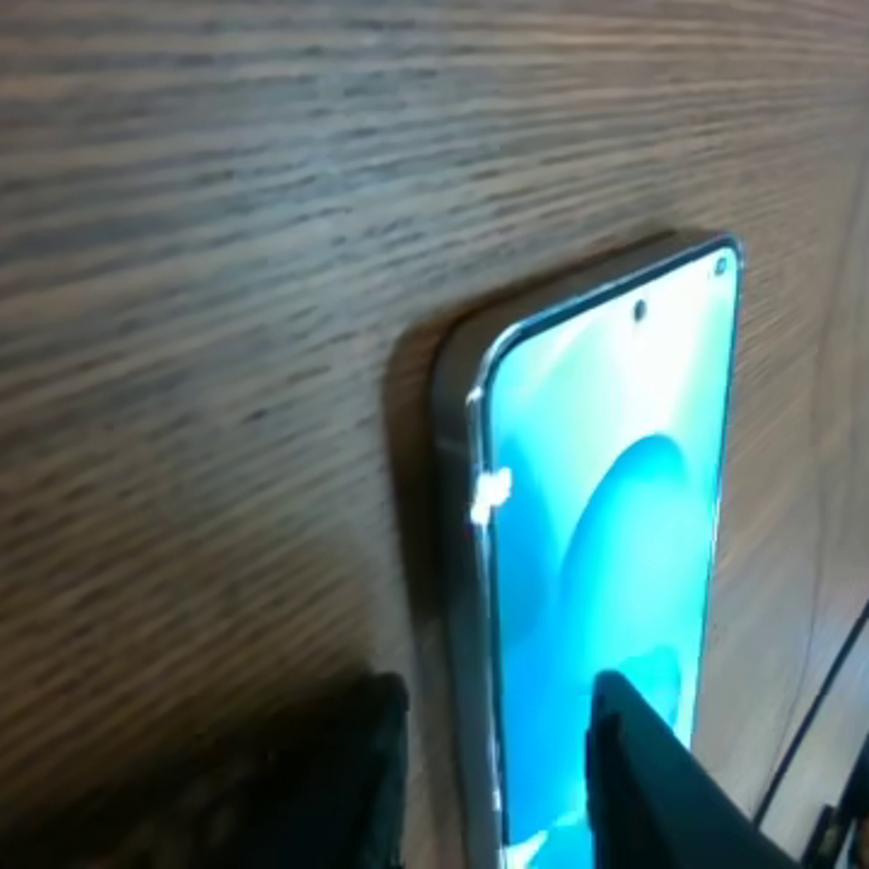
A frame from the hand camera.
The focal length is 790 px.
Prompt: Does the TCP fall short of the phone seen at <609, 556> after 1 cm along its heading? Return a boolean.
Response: True

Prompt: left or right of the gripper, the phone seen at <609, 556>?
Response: Right

